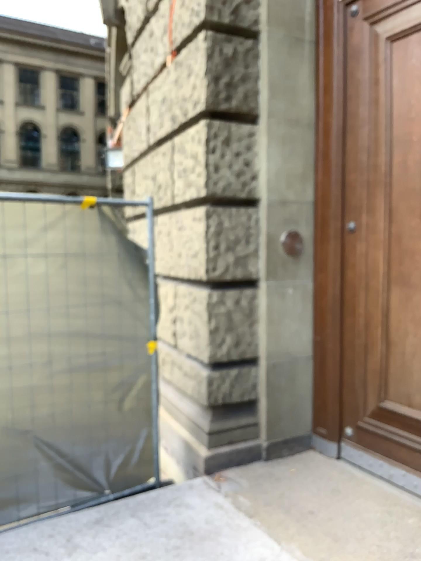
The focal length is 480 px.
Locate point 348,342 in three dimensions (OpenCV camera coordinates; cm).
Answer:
(84, 39, 293)

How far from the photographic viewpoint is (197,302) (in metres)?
3.03

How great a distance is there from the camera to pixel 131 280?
2975mm

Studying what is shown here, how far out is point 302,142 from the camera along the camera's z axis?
9.98ft

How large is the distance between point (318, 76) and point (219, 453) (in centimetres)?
245

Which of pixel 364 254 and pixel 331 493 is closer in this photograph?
pixel 331 493

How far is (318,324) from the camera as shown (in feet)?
10.3

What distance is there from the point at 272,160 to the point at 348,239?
2.25ft

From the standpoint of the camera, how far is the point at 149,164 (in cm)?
380

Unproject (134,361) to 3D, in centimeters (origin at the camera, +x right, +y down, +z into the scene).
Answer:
(-50, 54, 309)

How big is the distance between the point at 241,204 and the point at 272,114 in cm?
60

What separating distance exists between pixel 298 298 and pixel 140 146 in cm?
196

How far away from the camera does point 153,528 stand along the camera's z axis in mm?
2355

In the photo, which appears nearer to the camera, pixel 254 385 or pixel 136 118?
pixel 254 385

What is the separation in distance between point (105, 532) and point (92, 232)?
1.60 meters

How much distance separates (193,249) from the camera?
3031 millimetres

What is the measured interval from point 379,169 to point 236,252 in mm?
950

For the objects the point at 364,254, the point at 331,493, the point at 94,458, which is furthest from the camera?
the point at 94,458

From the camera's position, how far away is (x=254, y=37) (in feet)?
9.63

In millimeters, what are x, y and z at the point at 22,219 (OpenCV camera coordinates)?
(-1046, -330, 2633)

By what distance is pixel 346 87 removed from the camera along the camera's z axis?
2.86m

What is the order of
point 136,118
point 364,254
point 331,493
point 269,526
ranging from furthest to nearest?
point 136,118
point 364,254
point 331,493
point 269,526

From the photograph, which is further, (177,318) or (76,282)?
(177,318)
